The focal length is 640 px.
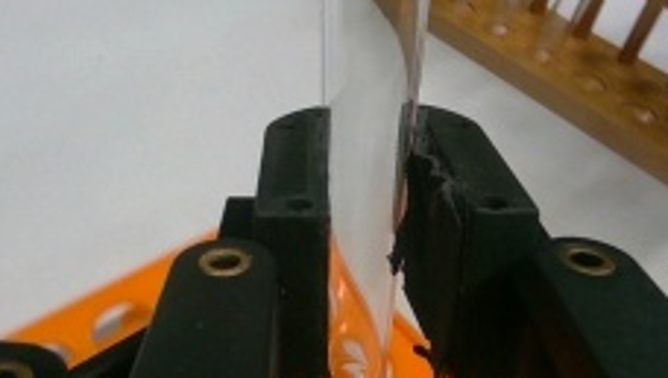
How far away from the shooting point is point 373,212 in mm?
90

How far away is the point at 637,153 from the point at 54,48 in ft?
1.008

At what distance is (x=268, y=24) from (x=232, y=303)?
327 millimetres

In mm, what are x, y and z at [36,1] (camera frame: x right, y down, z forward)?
(-176, -111, 361)

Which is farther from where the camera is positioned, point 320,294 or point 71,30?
point 71,30

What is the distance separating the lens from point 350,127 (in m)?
0.080

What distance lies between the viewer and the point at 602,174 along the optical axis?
316mm

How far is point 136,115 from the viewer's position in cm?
30.4

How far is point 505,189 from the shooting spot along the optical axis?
3.13 inches

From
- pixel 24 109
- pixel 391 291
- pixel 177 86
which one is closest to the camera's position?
pixel 391 291

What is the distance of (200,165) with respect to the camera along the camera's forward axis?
0.942ft

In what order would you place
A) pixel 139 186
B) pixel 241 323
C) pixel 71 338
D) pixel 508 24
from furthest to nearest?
pixel 508 24
pixel 139 186
pixel 71 338
pixel 241 323

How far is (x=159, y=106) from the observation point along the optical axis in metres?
0.310

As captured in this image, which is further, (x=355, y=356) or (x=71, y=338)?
(x=71, y=338)

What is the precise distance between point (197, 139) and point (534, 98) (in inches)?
7.24

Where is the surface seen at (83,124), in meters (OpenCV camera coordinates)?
(-0.119, -0.031, 0.295)

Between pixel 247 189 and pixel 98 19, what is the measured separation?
0.158 meters

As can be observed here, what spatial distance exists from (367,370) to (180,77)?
0.249 m

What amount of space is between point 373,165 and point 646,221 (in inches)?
10.02

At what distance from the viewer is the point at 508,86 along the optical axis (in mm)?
356

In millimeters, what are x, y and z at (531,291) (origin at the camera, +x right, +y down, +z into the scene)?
(22, 11, 73)

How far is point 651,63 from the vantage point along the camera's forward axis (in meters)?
0.389
